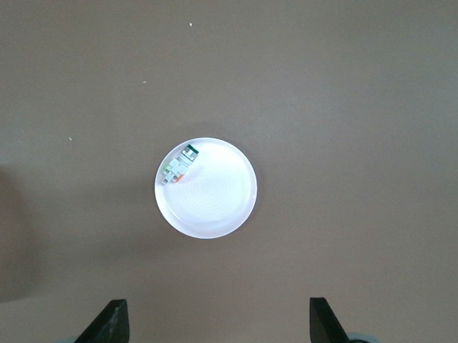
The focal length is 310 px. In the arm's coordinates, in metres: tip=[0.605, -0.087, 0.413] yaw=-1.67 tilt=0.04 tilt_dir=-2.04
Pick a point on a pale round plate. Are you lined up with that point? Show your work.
Pale round plate: at (208, 204)
Going straight down, the gripper lands at: (223, 195)
Gap right in the picture ≈ -0.028 m
Gap up in the picture ≈ -0.017 m
Picture right, in the arm's axes = (cos(yaw), sin(yaw)) = (cos(-1.67), sin(-1.67)) = (-0.099, -0.995)
Picture up, in the arm's axes = (-sin(yaw), cos(yaw)) = (0.995, -0.099)
Move = gap right × picture right + gap up × picture up = -0.028 × (-0.099, -0.995) + (-0.017) × (0.995, -0.099) = (-0.014, 0.030) m
New position = tip + move = (0.605, -0.087) + (-0.014, 0.030) = (0.591, -0.057) m
Distance to move = √((-0.014)² + 0.030²) = 0.033 m
Lined up (within 0.02 m)? 0.033 ≥ 0.02, so no
